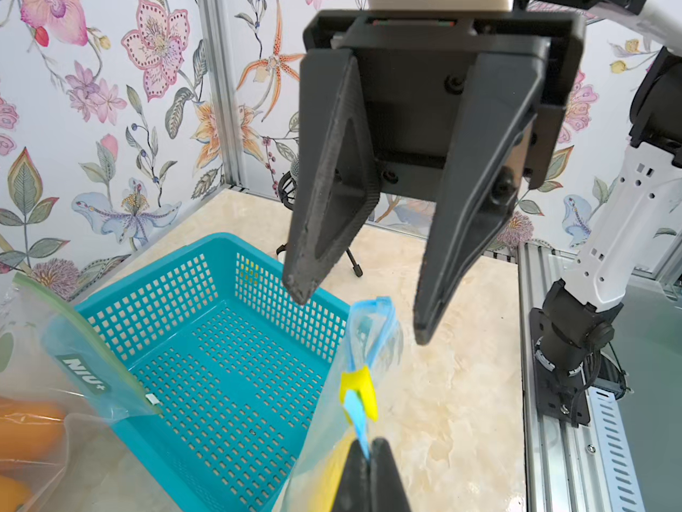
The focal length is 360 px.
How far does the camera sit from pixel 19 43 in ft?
1.652

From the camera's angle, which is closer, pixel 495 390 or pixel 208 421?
pixel 208 421

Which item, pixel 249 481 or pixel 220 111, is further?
pixel 220 111

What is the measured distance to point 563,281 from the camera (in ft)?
1.584

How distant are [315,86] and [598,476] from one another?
553 mm

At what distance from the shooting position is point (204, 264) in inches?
23.19

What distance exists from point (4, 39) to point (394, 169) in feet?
1.950

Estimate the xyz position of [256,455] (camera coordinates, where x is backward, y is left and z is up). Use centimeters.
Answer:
(-43.9, 9.8, -21.9)

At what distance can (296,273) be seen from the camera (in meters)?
0.112

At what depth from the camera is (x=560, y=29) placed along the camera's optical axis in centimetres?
10.6

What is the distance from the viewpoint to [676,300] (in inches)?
26.45

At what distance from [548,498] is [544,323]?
269 mm

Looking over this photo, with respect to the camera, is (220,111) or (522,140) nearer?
(522,140)

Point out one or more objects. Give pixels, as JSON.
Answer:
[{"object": "yellow slider", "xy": [358, 388]}]

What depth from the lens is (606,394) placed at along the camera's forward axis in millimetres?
516

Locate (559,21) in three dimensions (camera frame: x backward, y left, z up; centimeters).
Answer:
(-10.5, -6.7, 6.7)

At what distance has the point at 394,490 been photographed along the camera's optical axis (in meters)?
0.075

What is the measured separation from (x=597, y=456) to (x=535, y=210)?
468 millimetres
